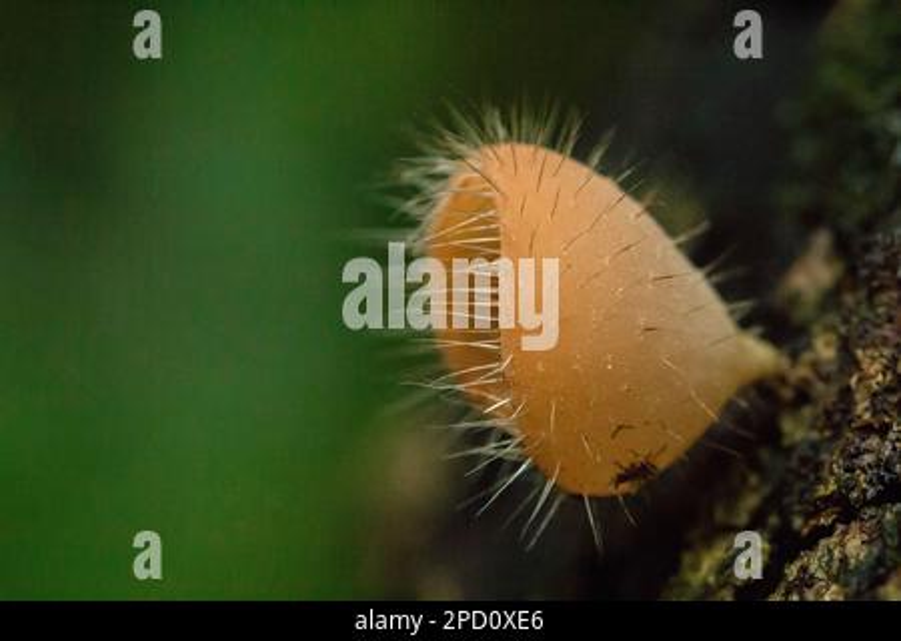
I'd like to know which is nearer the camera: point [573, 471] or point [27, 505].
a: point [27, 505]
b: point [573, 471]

b: point [573, 471]

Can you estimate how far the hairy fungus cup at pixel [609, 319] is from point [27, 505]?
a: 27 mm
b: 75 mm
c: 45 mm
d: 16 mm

c: 45 mm

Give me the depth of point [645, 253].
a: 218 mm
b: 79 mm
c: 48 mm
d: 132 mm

b: 79 mm

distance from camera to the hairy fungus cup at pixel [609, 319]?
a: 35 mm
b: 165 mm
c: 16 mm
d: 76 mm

d: 76 mm

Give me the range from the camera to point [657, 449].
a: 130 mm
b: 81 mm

b: 81 mm

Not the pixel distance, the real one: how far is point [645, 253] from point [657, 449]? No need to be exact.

10 mm

